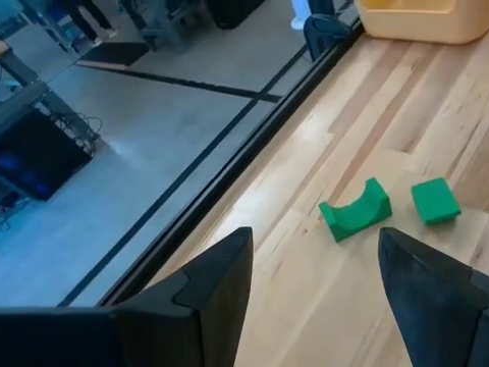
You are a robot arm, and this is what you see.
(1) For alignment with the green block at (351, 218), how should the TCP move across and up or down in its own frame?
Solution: It's 1.9 in right and 3.1 in down in the gripper's frame.
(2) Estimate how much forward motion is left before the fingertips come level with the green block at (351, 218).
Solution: Close to 7.4 in.
